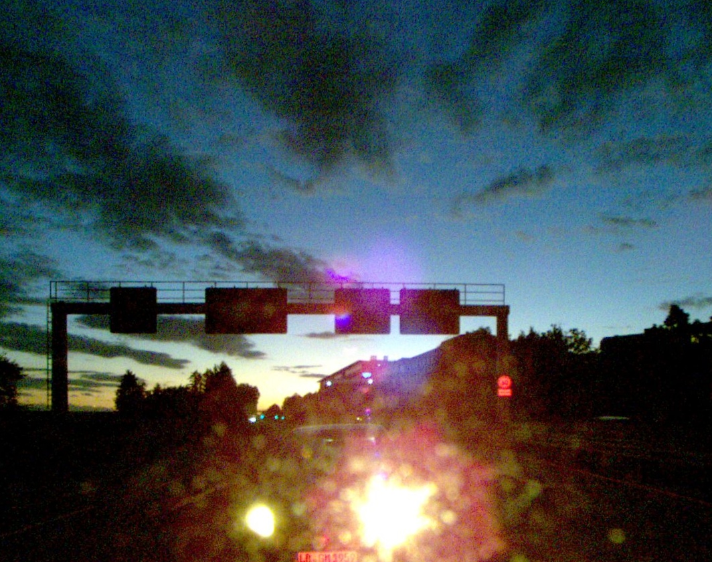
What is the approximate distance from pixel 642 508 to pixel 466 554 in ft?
14.5

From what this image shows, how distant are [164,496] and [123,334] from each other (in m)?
18.4

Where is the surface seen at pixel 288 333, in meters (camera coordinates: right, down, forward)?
(-3.34, 2.53, 30.45)

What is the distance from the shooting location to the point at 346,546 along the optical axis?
4565mm

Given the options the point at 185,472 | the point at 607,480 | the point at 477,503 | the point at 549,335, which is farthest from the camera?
the point at 549,335

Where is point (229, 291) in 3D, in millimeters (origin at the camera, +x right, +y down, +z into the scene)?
(-6048, 499, 30123)

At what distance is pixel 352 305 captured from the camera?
2994 cm

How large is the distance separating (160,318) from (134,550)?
24.0 m

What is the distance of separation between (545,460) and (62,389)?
879 inches

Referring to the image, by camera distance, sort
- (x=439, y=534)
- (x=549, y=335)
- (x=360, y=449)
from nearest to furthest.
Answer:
(x=360, y=449) < (x=439, y=534) < (x=549, y=335)

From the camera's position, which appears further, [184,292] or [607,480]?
[184,292]

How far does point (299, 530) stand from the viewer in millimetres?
4727

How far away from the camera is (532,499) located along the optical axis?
10.9 meters

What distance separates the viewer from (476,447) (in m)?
26.8

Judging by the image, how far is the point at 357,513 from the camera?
4.98m

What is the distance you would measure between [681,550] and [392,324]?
24.3m

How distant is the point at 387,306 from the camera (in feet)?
98.2

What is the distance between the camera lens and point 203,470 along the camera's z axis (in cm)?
2103

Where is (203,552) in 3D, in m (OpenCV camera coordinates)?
(-2.01, 3.47, 7.45)

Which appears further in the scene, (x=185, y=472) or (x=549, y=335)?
(x=549, y=335)

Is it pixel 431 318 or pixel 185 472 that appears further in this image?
pixel 431 318

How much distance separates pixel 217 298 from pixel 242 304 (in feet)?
3.93

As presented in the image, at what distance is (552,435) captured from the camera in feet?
60.4
